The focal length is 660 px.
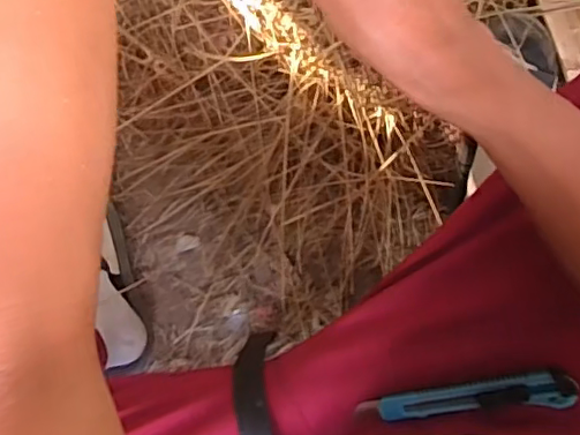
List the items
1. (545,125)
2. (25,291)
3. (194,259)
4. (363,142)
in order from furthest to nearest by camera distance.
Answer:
(194,259)
(363,142)
(545,125)
(25,291)

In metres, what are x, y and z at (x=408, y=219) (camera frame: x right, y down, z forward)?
(0.153, 0.003, 0.849)

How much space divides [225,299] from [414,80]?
58.7 cm

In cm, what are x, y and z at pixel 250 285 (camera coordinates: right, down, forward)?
(-5.1, 8.8, 88.1)

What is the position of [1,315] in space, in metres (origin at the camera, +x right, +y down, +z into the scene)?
(-0.097, 0.033, 0.233)

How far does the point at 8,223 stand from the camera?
22.8cm

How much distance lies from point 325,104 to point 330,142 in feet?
0.16

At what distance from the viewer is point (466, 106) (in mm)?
338

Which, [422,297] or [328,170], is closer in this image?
[422,297]

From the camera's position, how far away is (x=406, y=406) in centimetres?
50.1

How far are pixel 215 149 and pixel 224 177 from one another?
0.126 ft

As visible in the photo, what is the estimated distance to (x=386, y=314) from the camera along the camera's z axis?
1.593 ft

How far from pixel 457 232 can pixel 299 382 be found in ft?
0.52

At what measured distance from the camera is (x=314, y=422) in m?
0.50

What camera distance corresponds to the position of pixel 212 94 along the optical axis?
2.715 feet

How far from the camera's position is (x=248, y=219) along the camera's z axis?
2.833 feet

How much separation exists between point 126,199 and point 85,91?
2.170ft

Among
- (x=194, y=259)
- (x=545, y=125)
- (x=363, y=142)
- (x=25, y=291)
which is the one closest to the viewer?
(x=25, y=291)

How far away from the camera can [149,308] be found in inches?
34.94

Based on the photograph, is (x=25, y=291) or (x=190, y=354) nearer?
(x=25, y=291)

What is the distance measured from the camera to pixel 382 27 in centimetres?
33.2

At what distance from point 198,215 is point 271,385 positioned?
1.408 feet

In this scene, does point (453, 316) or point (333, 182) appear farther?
point (333, 182)
